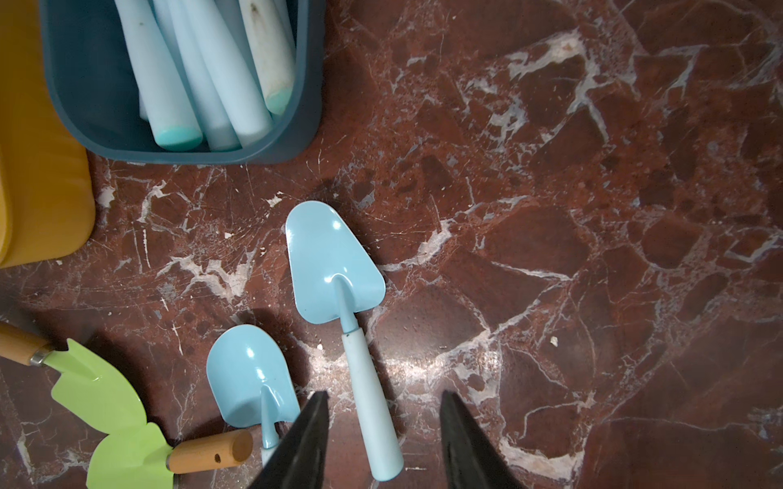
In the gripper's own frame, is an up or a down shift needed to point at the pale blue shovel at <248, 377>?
down
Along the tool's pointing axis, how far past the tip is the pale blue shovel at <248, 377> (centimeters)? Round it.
approximately 10 cm
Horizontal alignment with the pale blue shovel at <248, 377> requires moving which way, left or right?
left
